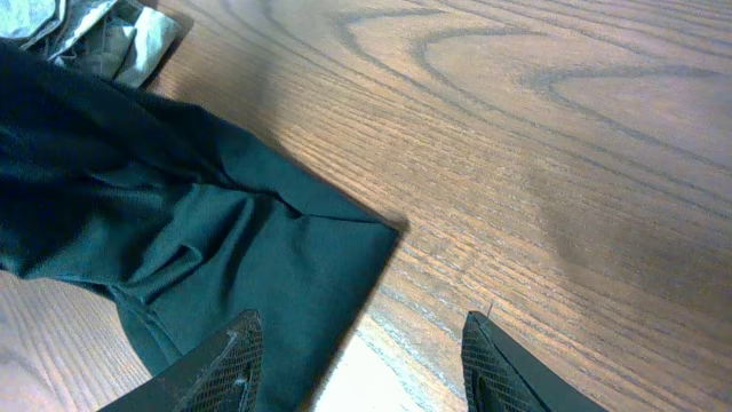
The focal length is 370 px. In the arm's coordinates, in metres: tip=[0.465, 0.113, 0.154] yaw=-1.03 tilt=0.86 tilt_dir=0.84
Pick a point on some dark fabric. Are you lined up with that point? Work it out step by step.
Dark fabric: pixel (161, 213)
Where the gripper would land if lowered straight down: (445, 348)
Error right in the picture: about -0.228 m
Error up in the picture: about 0.108 m
Picture right, in the arm's axes = (cos(yaw), sin(yaw)) = (cos(-1.03), sin(-1.03)) = (0.515, -0.857)
Picture up, in the arm's axes = (-sin(yaw), cos(yaw)) = (0.857, 0.515)
Move = error right * picture right + error up * picture up = -0.228 * (0.515, -0.857) + 0.108 * (0.857, 0.515) = (-0.025, 0.251) m
Target = tip + move = (0.465, 0.113) + (-0.025, 0.251) = (0.440, 0.364) m
Length of the move = sqrt((-0.025)^2 + 0.251^2) = 0.252 m
Lined up (within 0.02 m)? 0.252 >= 0.02, so no
